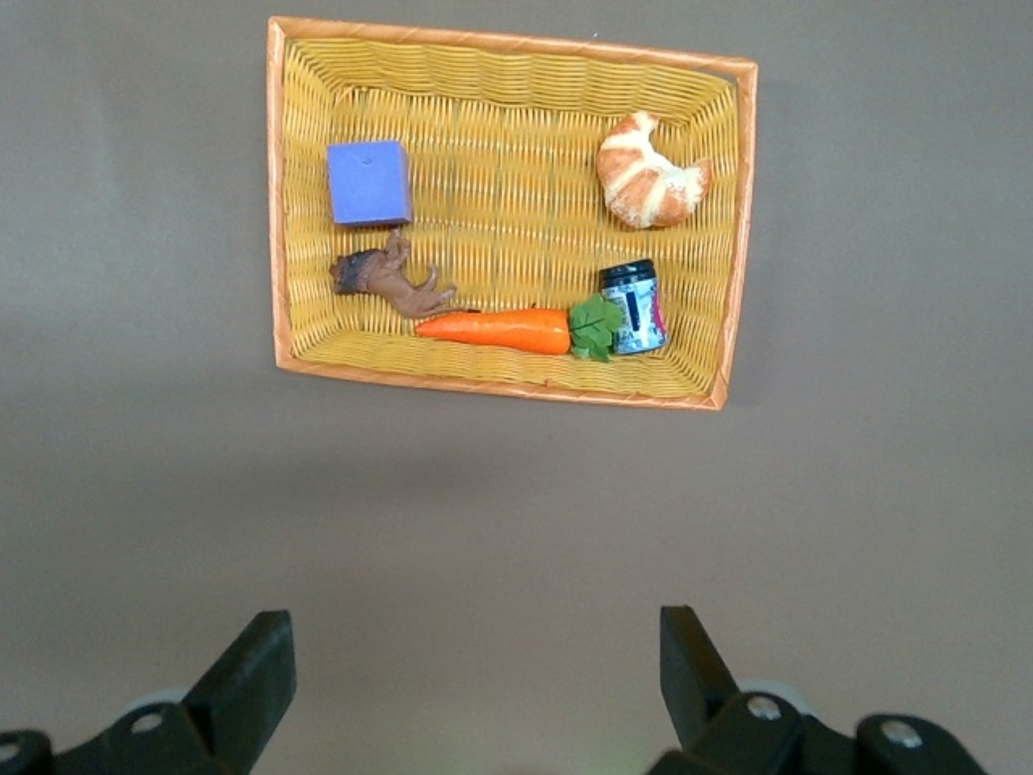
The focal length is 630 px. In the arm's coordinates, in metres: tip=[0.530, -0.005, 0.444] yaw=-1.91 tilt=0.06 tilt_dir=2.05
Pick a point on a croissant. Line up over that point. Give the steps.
Croissant: pixel (651, 192)
Going straight down, the gripper lands at: (522, 387)
Offset right in the picture ≈ 0.110 m
Offset up in the picture ≈ 0.162 m
Picture right, in the arm's axes = (cos(yaw), sin(yaw)) = (cos(-1.91), sin(-1.91)) = (-0.333, -0.943)
Picture up, in the arm's axes = (-sin(yaw), cos(yaw)) = (0.943, -0.333)
Move = offset right × picture right + offset up × picture up = 0.110 × (-0.333, -0.943) + 0.162 × (0.943, -0.333) = (0.116, -0.158) m
Target = tip + move = (0.530, -0.005) + (0.116, -0.158) = (0.646, -0.163) m
Distance to move = √(0.116² + (-0.158)²) = 0.196 m
Lined up already (within 0.02 m)? 0.196 ≥ 0.02, so no
